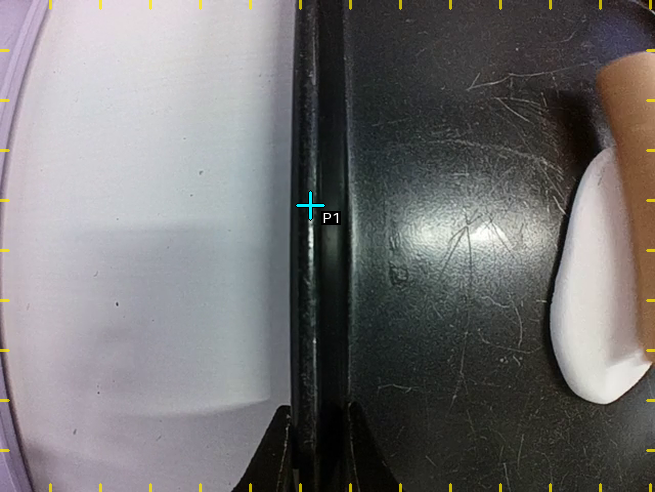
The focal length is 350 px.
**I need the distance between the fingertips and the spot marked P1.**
62 mm.

